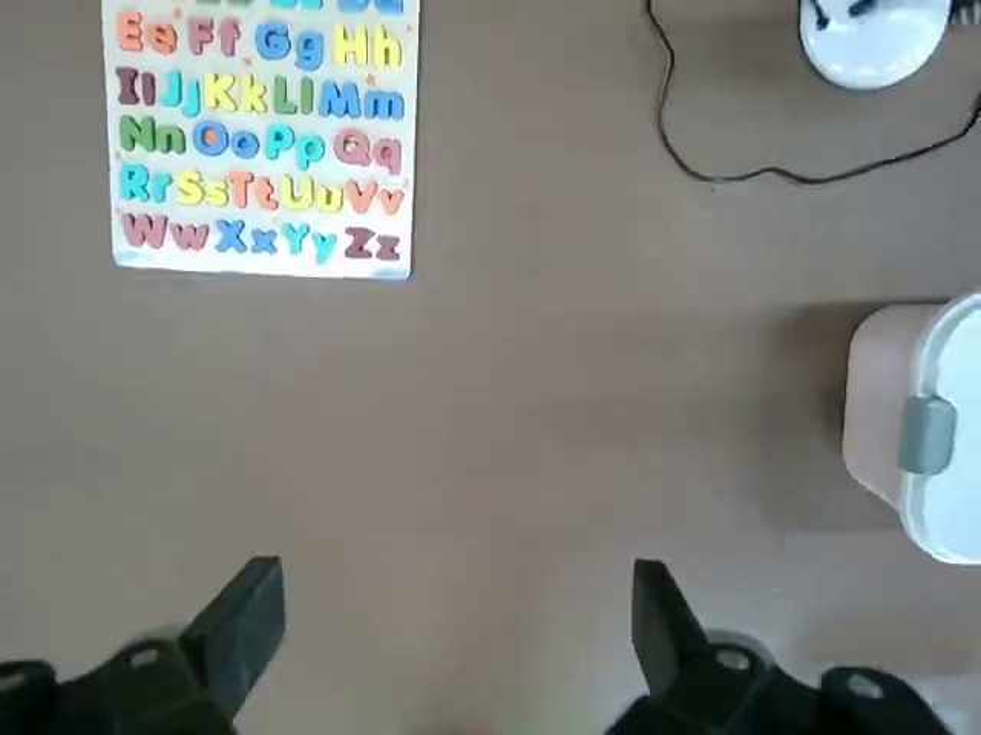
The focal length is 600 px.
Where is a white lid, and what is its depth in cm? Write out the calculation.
Pixel: (941, 432)
Opposite edges: (940, 314), (940, 558)
Apparent span = 558 − 314 = 244 px
Actual span ≈ 21.4 cm
Distance from the camera = focal length × actual span / apparent span = 600 × 21.4 / 244 = 52.6 cm
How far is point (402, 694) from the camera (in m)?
0.695
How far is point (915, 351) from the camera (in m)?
0.493
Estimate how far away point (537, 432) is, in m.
0.641
